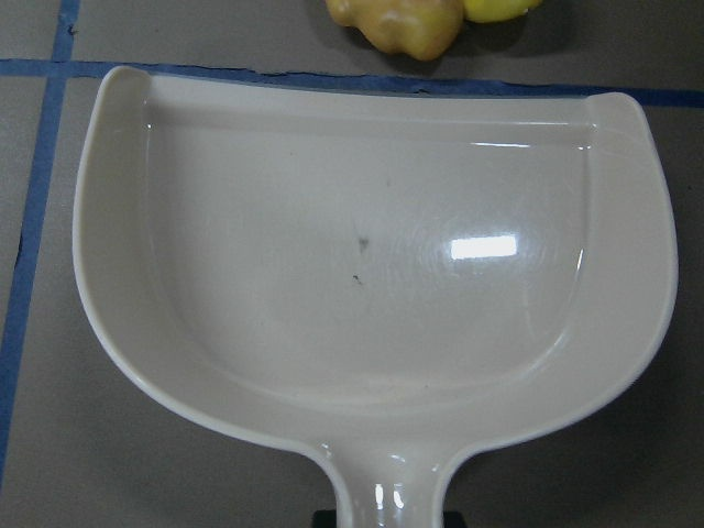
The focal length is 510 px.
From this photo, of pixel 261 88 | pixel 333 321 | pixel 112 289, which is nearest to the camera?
pixel 112 289

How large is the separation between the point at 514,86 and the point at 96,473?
0.890 feet

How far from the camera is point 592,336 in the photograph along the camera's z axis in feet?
0.705

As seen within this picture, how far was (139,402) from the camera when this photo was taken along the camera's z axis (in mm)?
226

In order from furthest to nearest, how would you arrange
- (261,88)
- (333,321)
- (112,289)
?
(261,88), (333,321), (112,289)

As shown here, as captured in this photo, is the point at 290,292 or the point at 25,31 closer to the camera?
the point at 290,292

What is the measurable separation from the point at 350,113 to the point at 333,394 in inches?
5.16

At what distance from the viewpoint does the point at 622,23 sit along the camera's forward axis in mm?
277

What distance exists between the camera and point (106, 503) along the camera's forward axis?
217 millimetres

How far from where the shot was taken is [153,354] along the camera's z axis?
19.8 cm

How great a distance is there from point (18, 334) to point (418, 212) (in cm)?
19.1

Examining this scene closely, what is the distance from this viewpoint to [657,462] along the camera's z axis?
22.8 centimetres

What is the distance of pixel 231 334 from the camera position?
0.736 ft

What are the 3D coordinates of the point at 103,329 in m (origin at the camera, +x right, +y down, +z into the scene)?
(-0.091, 0.023, 0.187)

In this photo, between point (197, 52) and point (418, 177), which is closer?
point (418, 177)

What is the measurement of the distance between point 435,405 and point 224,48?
0.205m

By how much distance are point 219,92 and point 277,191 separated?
0.056m

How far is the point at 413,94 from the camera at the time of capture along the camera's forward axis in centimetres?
26.3

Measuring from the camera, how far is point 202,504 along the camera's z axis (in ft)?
0.717

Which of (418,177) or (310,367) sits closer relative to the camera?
(310,367)

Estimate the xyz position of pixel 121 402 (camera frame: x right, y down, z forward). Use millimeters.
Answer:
(-102, 60, 226)

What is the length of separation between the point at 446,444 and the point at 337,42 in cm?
20.6

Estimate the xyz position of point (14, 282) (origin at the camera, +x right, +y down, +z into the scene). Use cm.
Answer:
(-15.6, 0.7, 23.6)
